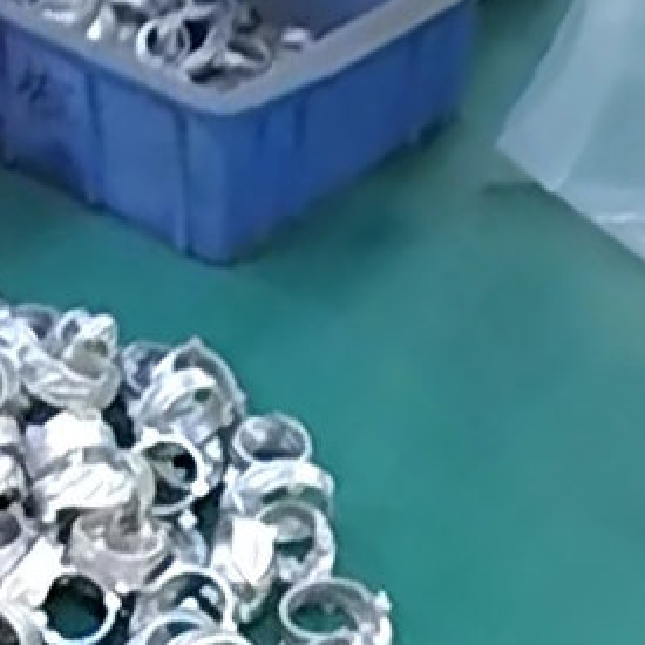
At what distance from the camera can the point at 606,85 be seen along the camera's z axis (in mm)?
589

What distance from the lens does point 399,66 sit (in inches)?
23.11

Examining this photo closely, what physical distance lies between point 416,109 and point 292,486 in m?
0.243

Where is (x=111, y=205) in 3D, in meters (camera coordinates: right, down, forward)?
(-0.081, -0.045, 0.570)

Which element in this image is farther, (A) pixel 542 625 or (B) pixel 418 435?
(B) pixel 418 435

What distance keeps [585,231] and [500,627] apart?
0.213 meters

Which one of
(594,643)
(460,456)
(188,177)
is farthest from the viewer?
(188,177)

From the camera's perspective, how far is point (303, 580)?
40.8cm

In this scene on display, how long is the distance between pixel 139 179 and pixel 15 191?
0.072 meters

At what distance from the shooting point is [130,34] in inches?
25.34

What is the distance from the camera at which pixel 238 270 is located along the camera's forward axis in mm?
554

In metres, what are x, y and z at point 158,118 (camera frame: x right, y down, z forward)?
(-0.058, -0.072, 0.529)

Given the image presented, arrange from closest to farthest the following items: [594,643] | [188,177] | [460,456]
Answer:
[594,643] < [460,456] < [188,177]

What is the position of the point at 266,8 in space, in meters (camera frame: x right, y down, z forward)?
(-0.026, -0.142, 0.684)

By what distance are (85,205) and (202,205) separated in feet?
0.222

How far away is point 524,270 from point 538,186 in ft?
0.160

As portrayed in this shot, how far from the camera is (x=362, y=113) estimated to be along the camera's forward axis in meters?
0.581

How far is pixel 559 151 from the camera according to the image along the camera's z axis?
0.587 m

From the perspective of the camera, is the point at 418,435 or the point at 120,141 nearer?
the point at 418,435

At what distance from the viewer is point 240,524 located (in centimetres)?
40.8

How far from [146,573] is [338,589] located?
0.054 m

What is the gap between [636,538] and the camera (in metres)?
0.451

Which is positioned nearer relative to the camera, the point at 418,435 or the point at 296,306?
the point at 418,435
